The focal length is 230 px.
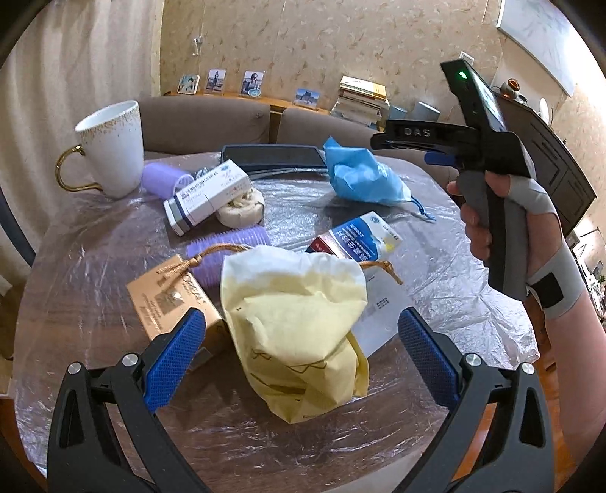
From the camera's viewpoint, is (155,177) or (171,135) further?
(171,135)

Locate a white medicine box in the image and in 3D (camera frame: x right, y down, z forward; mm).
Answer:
(208, 197), at (-90, -50, 215)

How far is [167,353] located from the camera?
0.072 meters

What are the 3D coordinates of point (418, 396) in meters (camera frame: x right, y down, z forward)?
(0.101, 0.126, 0.153)

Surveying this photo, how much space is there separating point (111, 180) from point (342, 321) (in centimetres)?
29.3

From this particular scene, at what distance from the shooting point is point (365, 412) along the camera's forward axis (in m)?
0.142

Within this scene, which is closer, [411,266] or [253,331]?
[253,331]

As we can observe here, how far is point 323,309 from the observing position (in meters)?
0.122

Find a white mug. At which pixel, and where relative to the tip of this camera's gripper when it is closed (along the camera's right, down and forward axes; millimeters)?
[110, 148], offset (-207, -144, 44)

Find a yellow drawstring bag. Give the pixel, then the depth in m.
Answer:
(299, 334), 0.109 m

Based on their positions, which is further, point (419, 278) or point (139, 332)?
point (419, 278)

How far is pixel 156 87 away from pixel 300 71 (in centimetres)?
101.8

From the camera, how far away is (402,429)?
133mm

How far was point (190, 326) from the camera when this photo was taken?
9.3 cm

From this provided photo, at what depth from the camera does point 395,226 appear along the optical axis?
0.939ft

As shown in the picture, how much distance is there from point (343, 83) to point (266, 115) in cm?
41.3

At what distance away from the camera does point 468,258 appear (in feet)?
0.905

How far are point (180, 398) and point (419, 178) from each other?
0.482 m

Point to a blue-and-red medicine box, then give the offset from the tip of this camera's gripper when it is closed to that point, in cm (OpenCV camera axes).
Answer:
(360, 239), offset (5.4, -4.3, 7.3)

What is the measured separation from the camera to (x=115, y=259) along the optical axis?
0.184 meters

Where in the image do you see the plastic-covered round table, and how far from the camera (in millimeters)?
(455, 288), 235 millimeters

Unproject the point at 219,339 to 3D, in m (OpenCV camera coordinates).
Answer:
(-0.052, 0.059, 0.138)

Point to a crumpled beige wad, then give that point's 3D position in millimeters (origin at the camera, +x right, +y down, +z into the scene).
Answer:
[241, 211], at (-60, -38, 231)
